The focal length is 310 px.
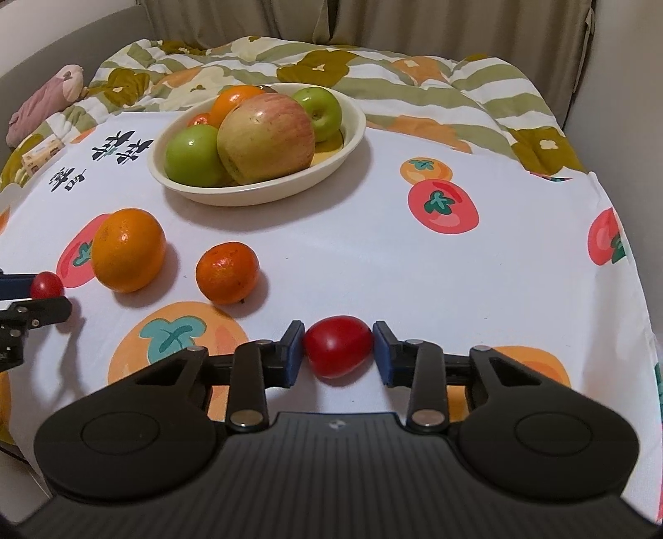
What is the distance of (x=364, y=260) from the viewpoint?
198 mm

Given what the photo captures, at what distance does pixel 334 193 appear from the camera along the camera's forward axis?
239 mm

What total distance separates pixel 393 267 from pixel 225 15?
1.552 metres

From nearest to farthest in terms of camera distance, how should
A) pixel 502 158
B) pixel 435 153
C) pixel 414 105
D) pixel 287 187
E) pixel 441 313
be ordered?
pixel 441 313
pixel 287 187
pixel 435 153
pixel 502 158
pixel 414 105

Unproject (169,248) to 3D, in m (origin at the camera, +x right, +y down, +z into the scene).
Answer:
(-0.123, -0.005, 0.206)

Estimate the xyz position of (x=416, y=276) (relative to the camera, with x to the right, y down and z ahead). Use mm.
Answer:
(51, 14, 190)

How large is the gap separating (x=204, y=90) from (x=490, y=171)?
0.898 metres

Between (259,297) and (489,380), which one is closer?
(489,380)

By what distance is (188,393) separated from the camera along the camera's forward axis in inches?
2.38

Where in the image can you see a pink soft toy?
(46, 102)

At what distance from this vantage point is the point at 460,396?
129 mm

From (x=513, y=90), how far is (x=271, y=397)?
38.33 inches

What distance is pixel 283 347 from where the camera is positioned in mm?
109

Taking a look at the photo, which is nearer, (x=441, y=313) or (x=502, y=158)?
(x=441, y=313)

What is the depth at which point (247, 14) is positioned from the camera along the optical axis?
3.389 ft

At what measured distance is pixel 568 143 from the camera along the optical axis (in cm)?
59.6

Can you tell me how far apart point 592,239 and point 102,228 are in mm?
375

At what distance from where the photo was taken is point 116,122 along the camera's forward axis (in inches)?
14.41
